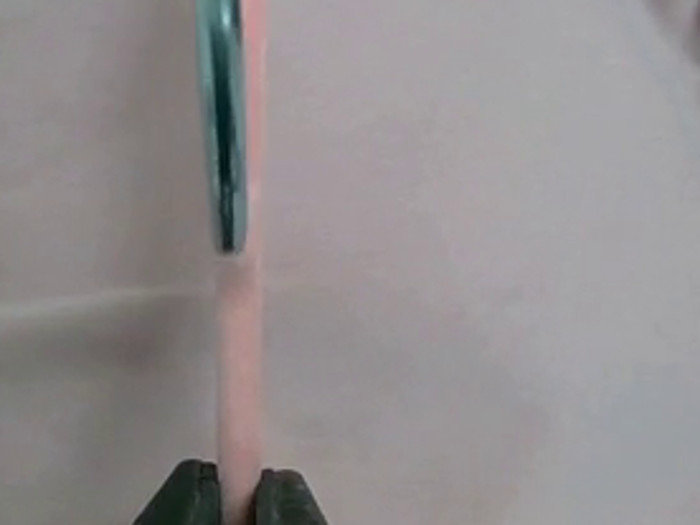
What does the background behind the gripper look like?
A plain, pale greyish surface with a crease
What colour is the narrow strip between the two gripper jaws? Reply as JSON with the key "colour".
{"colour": "pink"}
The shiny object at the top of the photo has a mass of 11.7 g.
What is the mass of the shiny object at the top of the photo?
The shiny object has a mass of 11.7 g.
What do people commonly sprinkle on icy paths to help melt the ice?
Salt
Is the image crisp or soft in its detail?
Soft and slightly blurry
For the log: distance between the spot near 607,262 and point 462,161 (cm)? A rough figure will do.
4 centimeters
